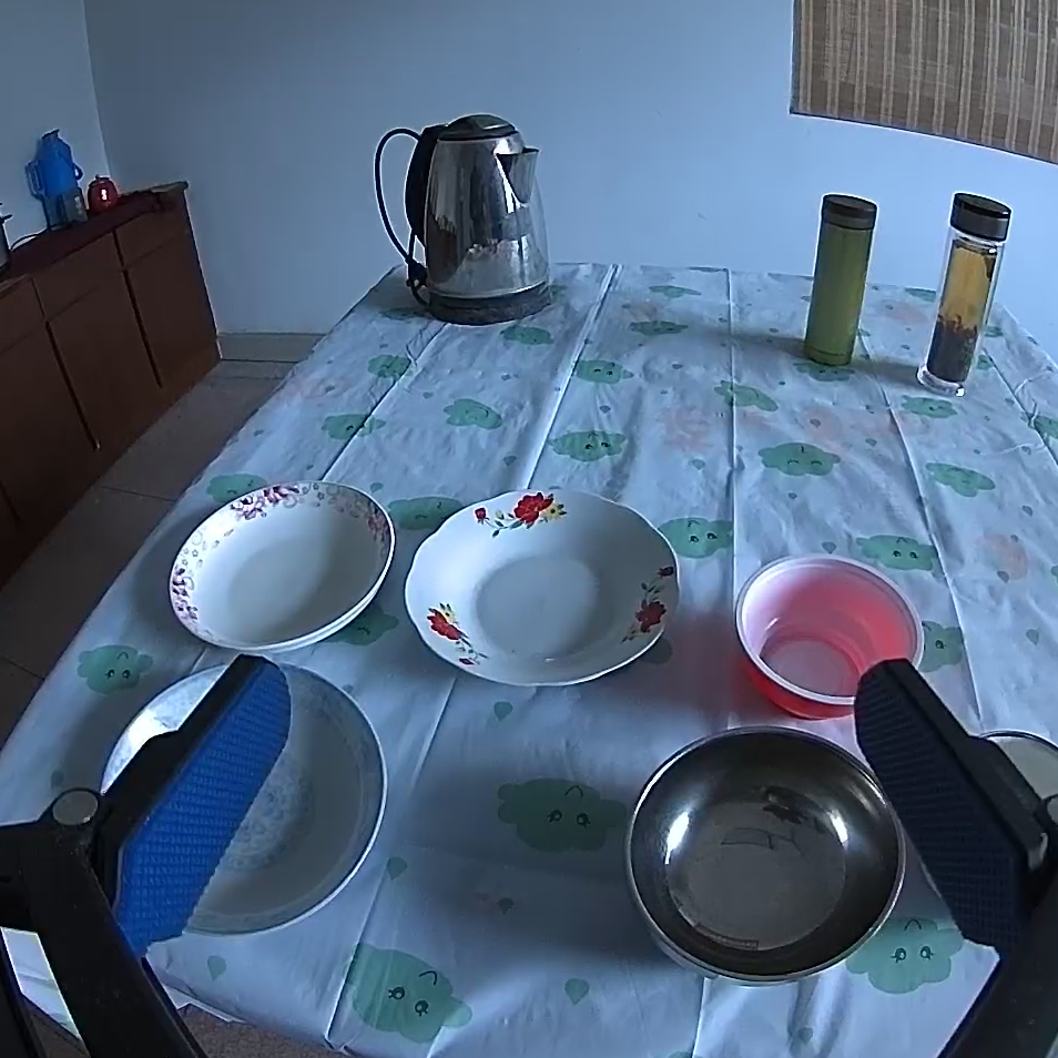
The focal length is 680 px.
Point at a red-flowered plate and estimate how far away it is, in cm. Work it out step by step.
Pixel: (541, 585)
Edges: (406, 587), (678, 587)
Span in the image = 678 - 406 = 272 px
Physical span ≈ 17.6 cm
Distance from the camera = focal length · physical span / span in the image = 680 · 17.6 / 272 = 44.0 cm
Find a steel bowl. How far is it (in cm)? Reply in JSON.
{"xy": [763, 845], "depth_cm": 27.9}
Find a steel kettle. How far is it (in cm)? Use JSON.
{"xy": [474, 210], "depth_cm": 76.9}
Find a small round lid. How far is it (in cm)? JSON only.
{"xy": [979, 214], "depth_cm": 56.2}
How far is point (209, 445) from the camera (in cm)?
207.2
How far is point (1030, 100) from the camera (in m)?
1.498
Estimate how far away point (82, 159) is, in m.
1.993
